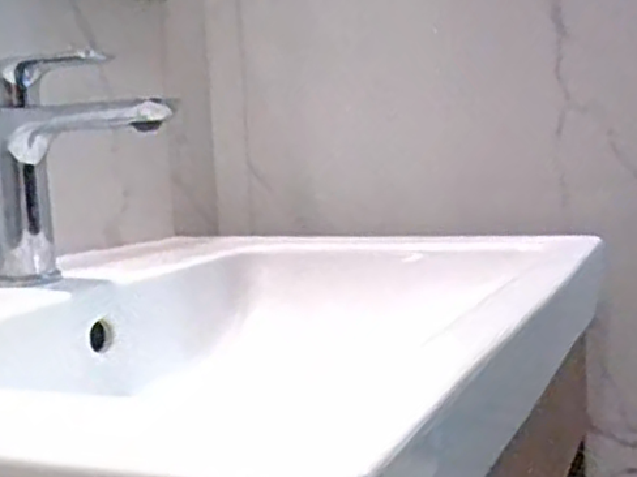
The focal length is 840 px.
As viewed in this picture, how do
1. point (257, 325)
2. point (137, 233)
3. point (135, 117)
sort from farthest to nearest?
point (137, 233), point (257, 325), point (135, 117)

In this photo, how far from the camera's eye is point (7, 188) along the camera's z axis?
0.600 meters

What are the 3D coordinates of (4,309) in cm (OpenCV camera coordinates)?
(-20.2, 4.6, 54.9)

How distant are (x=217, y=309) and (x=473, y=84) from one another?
36.6 cm

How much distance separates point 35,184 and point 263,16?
41.6 centimetres

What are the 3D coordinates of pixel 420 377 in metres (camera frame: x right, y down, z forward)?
(0.091, 0.124, 0.742)

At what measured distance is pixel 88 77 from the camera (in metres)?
0.808

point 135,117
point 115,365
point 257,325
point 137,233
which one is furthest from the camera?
point 137,233

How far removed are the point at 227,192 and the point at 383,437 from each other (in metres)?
0.361

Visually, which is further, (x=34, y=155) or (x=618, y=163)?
(x=618, y=163)

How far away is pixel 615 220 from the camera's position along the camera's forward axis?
2.680ft

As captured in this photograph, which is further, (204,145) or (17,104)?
(204,145)

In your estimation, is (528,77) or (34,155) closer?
(34,155)

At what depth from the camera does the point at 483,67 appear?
86.5 centimetres

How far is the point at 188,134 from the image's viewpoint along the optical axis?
955 millimetres

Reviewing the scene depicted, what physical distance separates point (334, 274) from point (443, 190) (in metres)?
0.223

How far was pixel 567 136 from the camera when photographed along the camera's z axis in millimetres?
816

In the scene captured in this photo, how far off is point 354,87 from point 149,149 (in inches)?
9.27

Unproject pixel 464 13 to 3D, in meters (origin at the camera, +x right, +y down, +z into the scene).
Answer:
(0.151, -0.233, 0.862)

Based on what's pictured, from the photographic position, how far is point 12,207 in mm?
606

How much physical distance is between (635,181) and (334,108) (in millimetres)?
340

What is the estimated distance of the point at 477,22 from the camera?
85.7cm

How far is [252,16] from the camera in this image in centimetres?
94.4
